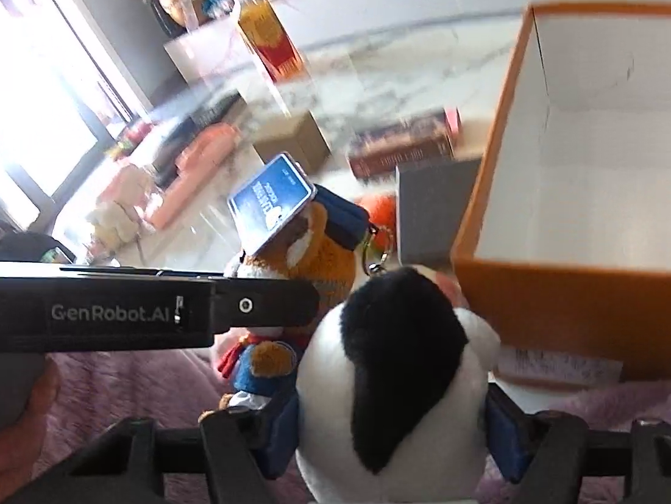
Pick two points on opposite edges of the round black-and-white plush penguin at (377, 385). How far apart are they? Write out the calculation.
Actual size ≈ 5.0 cm
Opposite edges: (297, 385), (487, 385)
Size in pixels = 487 - 297 = 190 px
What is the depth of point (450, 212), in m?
0.311
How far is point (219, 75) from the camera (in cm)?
247.9
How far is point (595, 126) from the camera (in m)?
0.376
